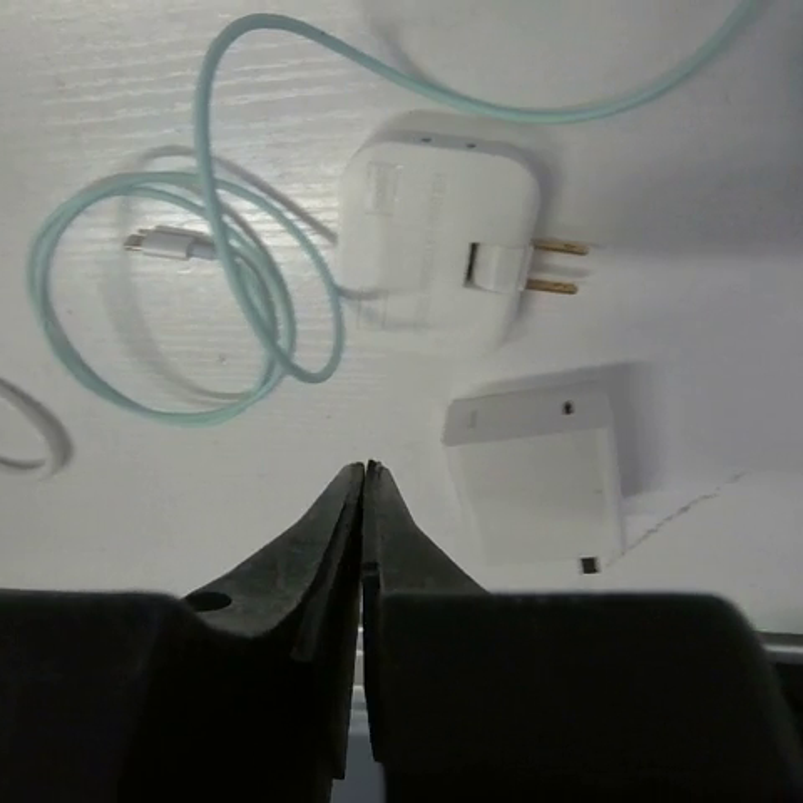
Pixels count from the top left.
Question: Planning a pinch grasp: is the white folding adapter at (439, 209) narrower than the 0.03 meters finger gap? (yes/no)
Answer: no

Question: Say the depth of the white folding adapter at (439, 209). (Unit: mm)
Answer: 187 millimeters

